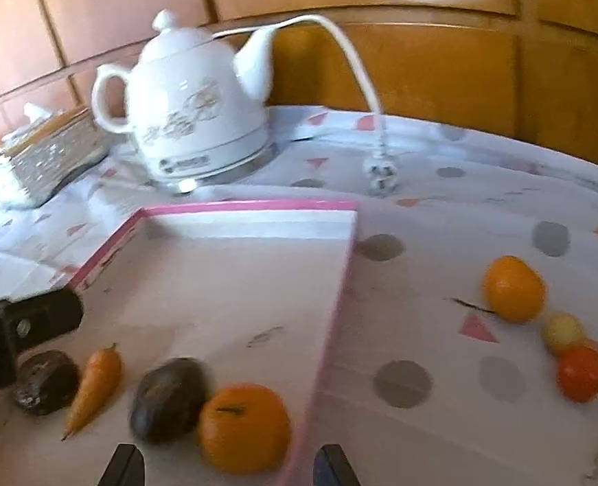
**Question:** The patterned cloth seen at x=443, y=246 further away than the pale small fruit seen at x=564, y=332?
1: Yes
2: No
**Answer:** 1

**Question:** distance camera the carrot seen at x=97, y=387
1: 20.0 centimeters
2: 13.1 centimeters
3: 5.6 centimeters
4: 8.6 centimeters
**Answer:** 1

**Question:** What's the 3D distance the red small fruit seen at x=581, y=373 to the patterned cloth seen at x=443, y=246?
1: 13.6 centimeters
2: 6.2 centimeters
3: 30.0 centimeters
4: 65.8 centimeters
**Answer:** 1

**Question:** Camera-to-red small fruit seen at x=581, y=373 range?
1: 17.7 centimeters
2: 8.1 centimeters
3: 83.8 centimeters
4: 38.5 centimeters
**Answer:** 1

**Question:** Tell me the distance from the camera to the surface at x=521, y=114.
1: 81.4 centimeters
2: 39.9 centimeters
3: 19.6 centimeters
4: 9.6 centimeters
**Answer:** 2

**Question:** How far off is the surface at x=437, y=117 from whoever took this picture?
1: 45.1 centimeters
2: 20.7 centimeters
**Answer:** 1

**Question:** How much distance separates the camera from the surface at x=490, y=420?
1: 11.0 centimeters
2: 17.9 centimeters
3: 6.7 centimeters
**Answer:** 2

